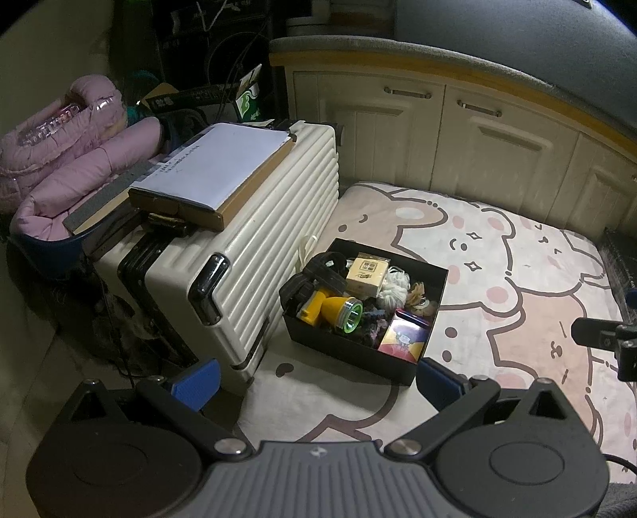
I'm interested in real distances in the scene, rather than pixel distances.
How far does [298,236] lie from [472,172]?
479mm

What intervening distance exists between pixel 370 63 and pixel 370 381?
0.614m

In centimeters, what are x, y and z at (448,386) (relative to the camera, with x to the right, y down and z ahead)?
(5.1, 3.7, 10.3)

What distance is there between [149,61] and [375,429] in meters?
1.101

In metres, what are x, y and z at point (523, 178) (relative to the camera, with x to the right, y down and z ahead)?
(0.515, -0.278, 0.570)

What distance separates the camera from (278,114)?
2.190 feet

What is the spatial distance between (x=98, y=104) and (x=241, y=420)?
0.735 metres

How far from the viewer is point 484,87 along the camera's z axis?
439 mm

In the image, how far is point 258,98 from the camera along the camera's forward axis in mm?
629

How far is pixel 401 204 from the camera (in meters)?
0.660

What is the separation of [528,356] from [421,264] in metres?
0.245

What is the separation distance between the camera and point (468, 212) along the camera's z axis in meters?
0.635

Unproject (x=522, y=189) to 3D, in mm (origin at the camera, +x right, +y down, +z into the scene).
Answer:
(525, -255, 592)

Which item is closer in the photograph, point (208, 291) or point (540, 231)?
point (208, 291)

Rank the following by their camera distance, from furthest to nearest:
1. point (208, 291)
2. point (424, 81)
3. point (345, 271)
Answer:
point (424, 81)
point (345, 271)
point (208, 291)

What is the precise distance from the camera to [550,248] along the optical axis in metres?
0.554

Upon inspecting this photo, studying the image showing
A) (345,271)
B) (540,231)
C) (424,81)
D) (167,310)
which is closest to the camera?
(167,310)

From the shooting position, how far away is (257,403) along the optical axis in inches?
15.69

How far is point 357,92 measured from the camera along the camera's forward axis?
1.865ft

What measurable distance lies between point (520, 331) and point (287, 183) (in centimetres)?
45.7

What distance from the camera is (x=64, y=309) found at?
48.8 cm

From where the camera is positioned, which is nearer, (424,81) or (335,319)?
(335,319)

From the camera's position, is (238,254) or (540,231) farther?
(540,231)
